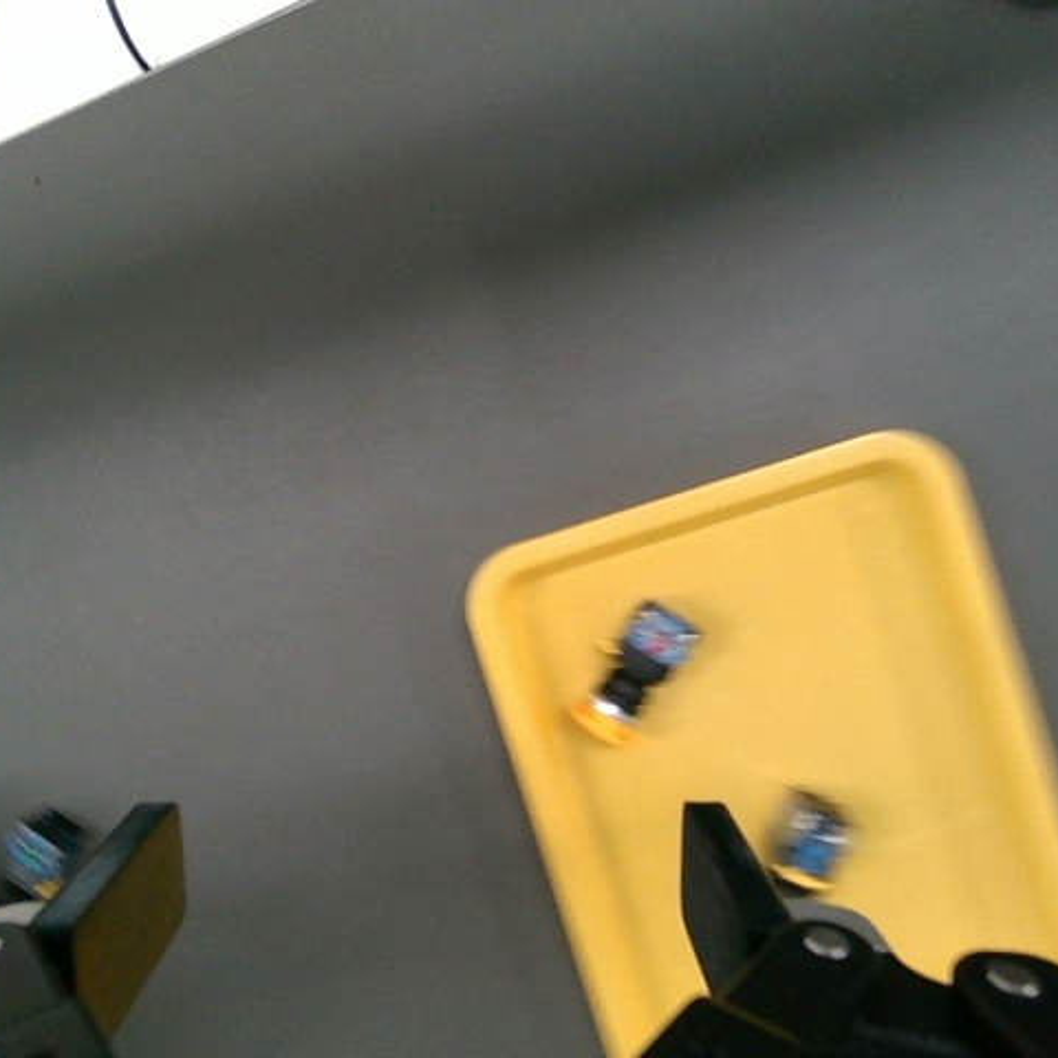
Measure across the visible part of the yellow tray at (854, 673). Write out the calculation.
True size ≈ 27.6 cm
Edge pixels: (546, 860), (1034, 703)
Apparent size = √((1034 − 546)² + (860 − 703)²) = 513 px
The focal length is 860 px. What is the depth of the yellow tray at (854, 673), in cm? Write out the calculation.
Depth = focal length × true size / apparent size = 860 × 27.6 / 513 = 46.3 cm
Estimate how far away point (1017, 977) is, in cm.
9.3
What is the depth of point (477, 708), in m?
0.516
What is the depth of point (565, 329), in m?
0.492
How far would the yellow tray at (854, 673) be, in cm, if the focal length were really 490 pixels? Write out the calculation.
Depth = focal length × true size / apparent size = 490 × 27.6 / 513 = 26.4 cm
